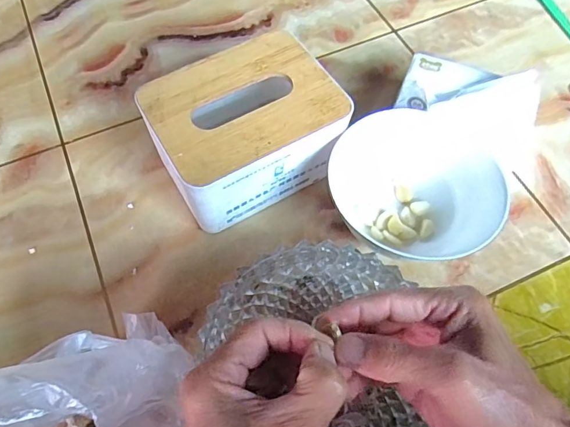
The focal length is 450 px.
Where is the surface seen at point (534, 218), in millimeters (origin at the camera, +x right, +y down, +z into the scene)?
(235, 5, 443)

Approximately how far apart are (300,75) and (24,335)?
1.059 ft

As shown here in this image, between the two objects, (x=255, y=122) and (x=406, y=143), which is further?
(x=406, y=143)

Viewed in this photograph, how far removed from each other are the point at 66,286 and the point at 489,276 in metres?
0.376

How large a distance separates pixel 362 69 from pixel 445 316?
13.25 inches

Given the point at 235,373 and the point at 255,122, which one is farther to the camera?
the point at 255,122

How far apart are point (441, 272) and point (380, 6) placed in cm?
35.4

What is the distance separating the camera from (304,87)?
0.383m

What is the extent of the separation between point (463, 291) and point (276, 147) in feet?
0.555

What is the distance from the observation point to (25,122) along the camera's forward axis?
47.0cm

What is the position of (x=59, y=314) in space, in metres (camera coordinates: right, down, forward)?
(-0.195, 0.088, 0.377)

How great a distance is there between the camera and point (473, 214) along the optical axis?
395 millimetres

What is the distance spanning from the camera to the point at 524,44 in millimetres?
542

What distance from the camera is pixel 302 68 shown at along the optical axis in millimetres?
393

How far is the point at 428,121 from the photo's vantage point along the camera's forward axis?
1.352ft

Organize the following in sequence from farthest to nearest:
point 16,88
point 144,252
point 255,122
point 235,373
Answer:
point 16,88 → point 144,252 → point 255,122 → point 235,373

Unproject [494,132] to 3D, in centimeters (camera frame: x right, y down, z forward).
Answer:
(19.1, -7.4, 42.5)

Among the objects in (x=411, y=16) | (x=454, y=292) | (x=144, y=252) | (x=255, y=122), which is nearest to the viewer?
(x=454, y=292)

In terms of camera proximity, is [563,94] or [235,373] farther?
[563,94]

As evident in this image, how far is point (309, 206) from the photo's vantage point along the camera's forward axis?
1.418 feet

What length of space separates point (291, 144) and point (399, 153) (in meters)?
0.117

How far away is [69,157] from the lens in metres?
0.450

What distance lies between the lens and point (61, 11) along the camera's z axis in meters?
0.558
